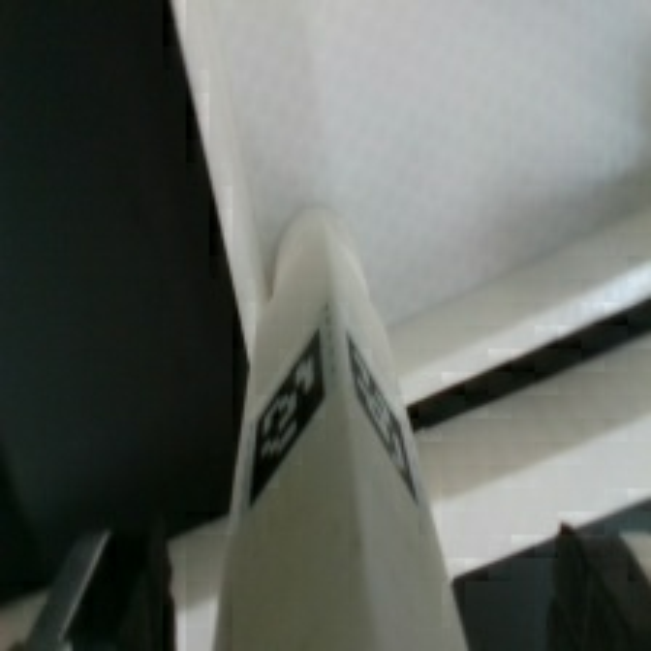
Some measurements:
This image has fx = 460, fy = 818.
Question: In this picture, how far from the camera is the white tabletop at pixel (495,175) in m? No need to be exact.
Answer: 0.17

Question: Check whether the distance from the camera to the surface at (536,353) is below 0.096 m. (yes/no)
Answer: no

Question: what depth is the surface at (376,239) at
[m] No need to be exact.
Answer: 0.18

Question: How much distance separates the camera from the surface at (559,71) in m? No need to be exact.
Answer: 0.17

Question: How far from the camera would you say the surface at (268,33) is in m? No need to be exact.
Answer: 0.16

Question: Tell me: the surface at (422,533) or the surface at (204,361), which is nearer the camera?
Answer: surface at (422,533)

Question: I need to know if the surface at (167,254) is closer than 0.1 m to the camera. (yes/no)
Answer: no

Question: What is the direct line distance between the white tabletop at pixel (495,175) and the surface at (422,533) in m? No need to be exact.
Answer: 0.11

